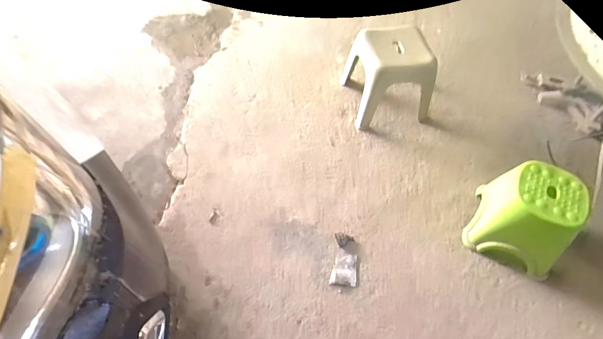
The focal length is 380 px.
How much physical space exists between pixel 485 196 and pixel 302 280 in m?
0.717

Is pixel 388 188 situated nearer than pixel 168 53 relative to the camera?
Yes

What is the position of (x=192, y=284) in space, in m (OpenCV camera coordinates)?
(-0.356, 0.377, 1.253)

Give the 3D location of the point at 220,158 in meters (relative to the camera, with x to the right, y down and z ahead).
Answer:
(-0.328, -0.043, 1.544)

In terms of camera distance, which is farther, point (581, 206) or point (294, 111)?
point (294, 111)

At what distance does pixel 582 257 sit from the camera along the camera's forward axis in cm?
122.2

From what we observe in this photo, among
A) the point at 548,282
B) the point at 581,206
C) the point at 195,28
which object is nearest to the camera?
the point at 581,206

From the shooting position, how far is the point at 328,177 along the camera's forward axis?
59.95 inches

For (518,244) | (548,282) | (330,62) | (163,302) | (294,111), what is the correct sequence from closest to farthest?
(163,302)
(518,244)
(548,282)
(294,111)
(330,62)

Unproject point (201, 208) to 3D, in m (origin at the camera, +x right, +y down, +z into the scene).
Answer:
(-0.371, 0.143, 1.416)

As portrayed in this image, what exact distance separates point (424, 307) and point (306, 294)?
38.3 centimetres

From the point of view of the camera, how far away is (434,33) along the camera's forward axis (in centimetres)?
201.5

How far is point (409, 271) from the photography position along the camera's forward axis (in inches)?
51.15

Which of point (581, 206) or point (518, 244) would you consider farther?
point (518, 244)

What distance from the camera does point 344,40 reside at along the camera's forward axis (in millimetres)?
1969

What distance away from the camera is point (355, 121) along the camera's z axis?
5.494 feet

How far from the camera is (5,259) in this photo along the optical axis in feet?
1.469

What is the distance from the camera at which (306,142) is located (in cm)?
159.9

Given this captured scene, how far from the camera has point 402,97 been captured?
5.771ft

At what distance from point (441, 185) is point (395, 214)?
0.231 metres

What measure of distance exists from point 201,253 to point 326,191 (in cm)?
51.5

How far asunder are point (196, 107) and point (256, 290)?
35.04 inches

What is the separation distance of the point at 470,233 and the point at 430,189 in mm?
226
